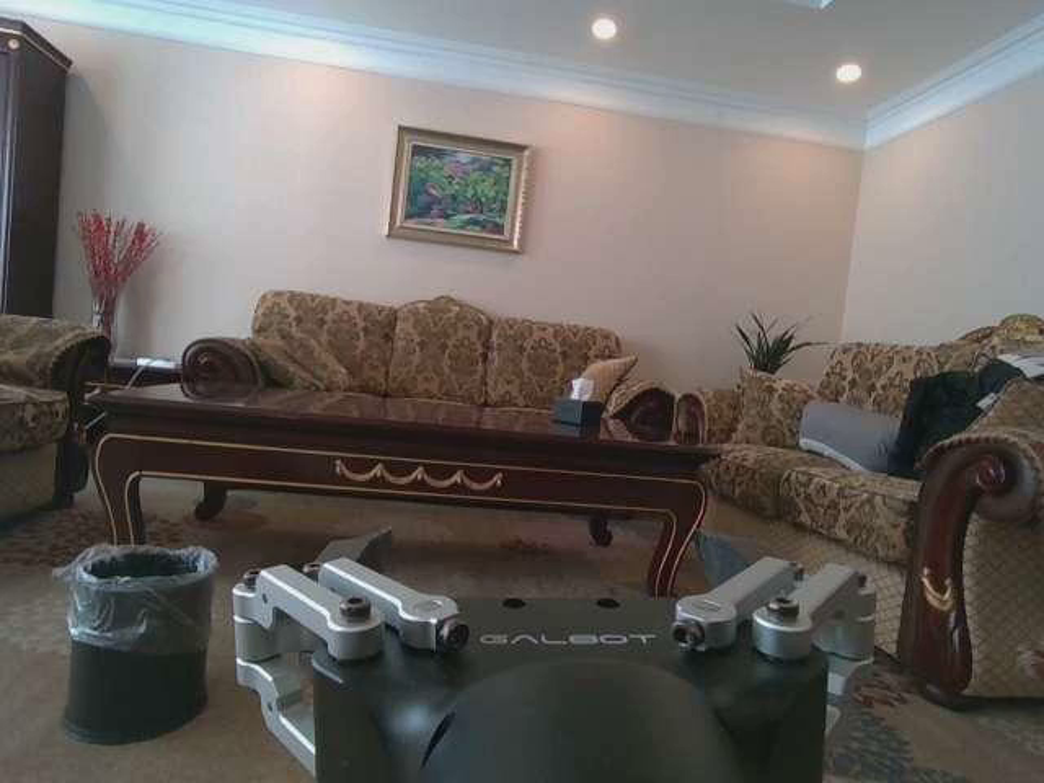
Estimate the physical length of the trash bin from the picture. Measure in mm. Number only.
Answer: 347
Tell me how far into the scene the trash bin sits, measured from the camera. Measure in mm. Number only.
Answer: 1050
